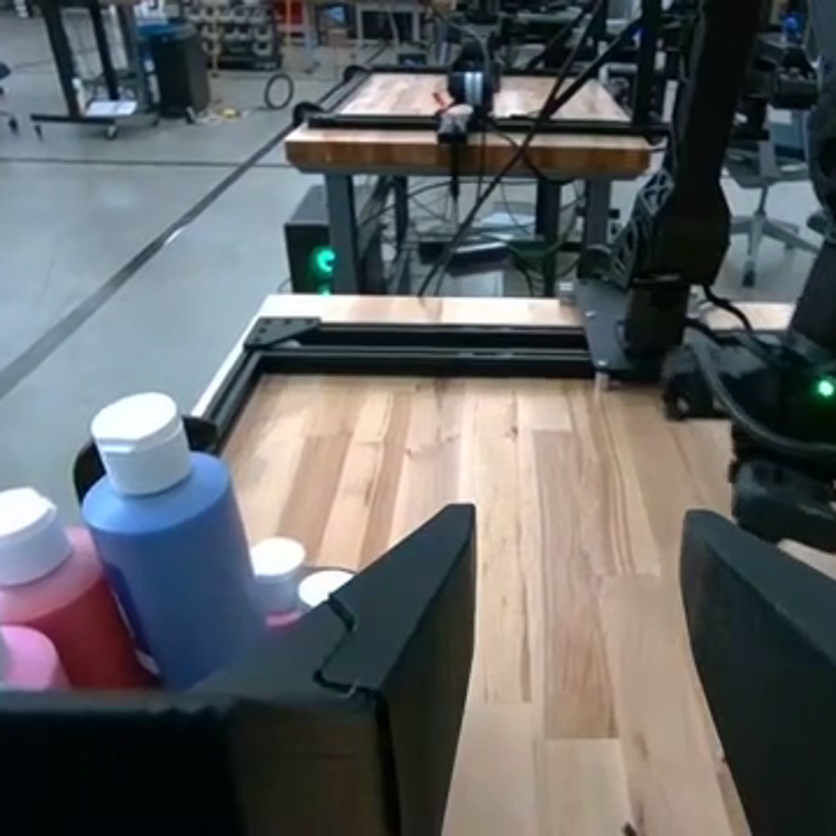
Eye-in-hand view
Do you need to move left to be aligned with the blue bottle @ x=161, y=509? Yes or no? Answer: Yes.
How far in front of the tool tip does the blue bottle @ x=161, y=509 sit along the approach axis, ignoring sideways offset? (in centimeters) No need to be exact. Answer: About 13 centimeters.
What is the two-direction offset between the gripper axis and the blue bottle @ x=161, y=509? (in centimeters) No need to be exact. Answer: 13 centimeters to the left and 6 centimeters down.
